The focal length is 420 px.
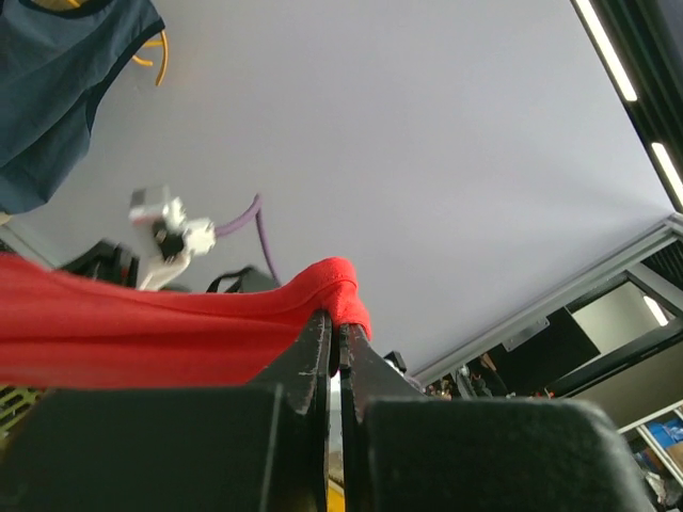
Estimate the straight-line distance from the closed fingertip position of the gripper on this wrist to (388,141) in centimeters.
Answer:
60.0

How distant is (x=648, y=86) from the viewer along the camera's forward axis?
2711 mm

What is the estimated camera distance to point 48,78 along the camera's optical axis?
1.846ft

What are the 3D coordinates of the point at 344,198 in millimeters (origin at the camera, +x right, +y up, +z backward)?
(2, 109, -745)

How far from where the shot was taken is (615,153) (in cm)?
68.9

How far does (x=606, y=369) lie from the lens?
3.994 metres

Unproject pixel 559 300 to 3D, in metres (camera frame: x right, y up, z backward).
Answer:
(0.413, -0.077, -0.788)

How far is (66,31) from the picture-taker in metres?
0.524

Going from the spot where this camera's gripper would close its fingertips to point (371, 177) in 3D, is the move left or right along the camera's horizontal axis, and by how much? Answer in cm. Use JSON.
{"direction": "right", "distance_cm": 5.2}

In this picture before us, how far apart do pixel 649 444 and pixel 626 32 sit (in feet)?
9.701

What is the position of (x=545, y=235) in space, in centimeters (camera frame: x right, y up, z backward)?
(36.7, 4.5, -75.0)

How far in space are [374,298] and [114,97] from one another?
57.8 cm

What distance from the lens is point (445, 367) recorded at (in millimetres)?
854

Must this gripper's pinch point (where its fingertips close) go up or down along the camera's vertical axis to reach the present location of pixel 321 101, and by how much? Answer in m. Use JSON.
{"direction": "up", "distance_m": 0.279}

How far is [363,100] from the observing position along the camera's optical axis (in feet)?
2.224

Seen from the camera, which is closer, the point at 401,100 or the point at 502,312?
the point at 401,100

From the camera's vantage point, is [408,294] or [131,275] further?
[408,294]

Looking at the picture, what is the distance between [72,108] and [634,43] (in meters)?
3.240

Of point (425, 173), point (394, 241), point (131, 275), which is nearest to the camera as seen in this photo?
point (131, 275)

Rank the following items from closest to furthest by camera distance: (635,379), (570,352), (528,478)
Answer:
1. (528,478)
2. (570,352)
3. (635,379)

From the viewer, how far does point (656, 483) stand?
301.5 cm

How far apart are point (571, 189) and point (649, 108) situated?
279.8 centimetres

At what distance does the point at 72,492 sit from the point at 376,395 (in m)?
0.053

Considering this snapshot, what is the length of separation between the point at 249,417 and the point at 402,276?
77.3 cm

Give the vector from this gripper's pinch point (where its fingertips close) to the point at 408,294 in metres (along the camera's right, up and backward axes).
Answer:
(0.129, -0.049, -0.663)

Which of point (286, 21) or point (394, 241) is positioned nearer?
point (286, 21)

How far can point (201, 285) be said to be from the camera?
32.66 inches
